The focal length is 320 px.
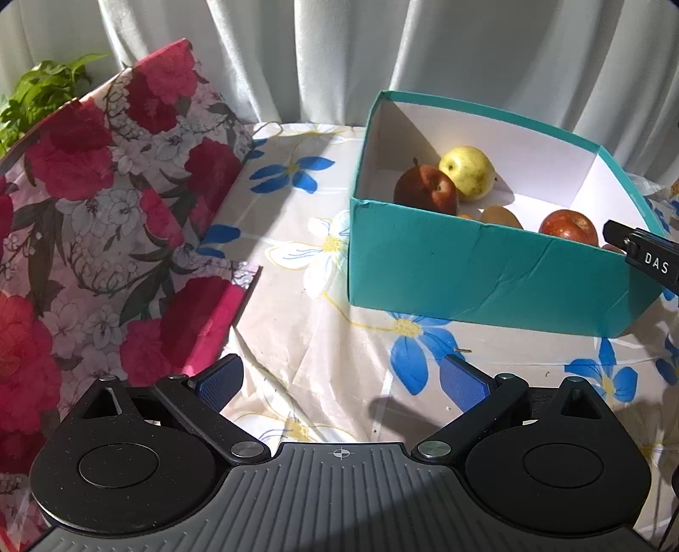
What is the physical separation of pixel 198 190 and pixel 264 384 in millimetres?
217

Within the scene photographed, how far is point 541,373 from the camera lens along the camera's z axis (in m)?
0.219

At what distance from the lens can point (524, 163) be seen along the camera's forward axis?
0.320 metres

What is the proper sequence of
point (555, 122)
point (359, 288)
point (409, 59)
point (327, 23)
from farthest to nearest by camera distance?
point (555, 122)
point (409, 59)
point (327, 23)
point (359, 288)

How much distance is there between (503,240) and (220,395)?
0.169 m

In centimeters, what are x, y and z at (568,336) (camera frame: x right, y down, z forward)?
(21.3, 5.2, 23.7)

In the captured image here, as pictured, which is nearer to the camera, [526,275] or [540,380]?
[526,275]

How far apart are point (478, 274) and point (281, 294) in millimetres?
161

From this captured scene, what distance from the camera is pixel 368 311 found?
25.9 cm

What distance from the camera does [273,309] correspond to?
0.261 metres

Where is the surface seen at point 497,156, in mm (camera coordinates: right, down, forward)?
(187, -148, 324)

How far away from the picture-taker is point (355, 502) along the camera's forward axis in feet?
0.149

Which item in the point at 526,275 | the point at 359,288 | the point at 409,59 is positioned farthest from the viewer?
the point at 409,59

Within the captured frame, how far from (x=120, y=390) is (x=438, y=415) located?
0.656 feet

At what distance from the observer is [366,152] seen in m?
0.244

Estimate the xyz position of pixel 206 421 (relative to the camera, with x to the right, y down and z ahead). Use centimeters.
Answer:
(-3.3, 3.5, 6.8)

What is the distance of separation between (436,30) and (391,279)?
1.151ft

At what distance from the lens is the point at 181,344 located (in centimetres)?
23.8

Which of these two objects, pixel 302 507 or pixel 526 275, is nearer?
pixel 302 507

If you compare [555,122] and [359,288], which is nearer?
[359,288]

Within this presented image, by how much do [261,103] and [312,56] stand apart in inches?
4.75

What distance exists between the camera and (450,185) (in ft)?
0.926

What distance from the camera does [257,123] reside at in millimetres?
467
